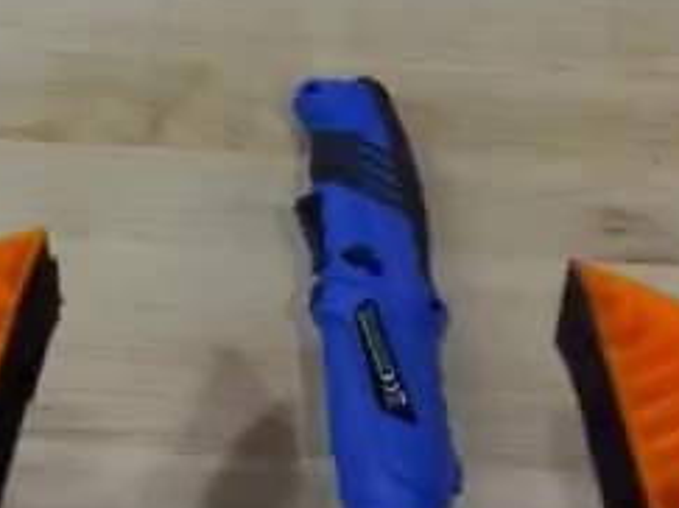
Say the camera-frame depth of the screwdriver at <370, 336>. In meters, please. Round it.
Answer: Around 0.41 m.
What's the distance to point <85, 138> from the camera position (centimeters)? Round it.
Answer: Around 48 cm.
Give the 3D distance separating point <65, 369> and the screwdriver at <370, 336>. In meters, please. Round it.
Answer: Around 0.14 m.
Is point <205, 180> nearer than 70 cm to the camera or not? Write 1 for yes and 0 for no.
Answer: 1
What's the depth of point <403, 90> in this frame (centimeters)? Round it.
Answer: Around 49 cm.
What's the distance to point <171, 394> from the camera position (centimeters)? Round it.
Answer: Around 44 cm.
